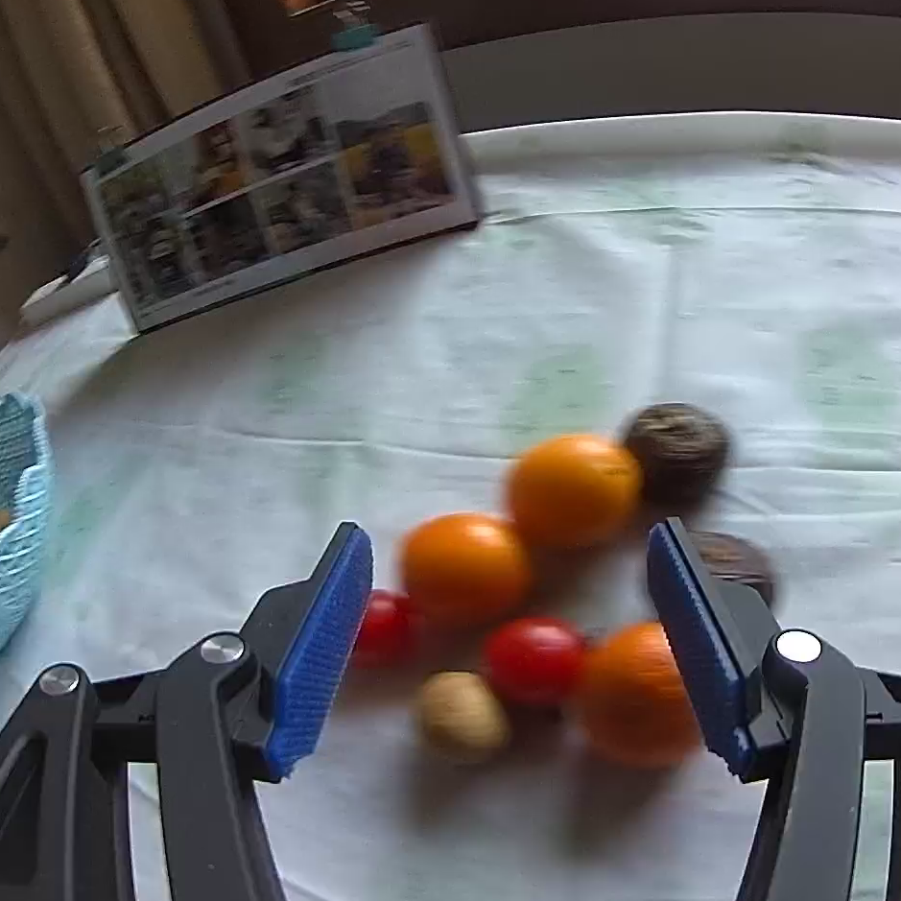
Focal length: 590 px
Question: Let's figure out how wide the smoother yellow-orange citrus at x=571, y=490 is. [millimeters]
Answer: Around 41 mm.

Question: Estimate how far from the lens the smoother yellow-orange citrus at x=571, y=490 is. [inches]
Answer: Around 6.9 in.

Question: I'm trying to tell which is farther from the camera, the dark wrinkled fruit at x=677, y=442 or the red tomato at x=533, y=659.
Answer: The dark wrinkled fruit.

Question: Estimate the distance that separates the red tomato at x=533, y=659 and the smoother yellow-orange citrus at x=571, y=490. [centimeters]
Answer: Around 5.2 cm.

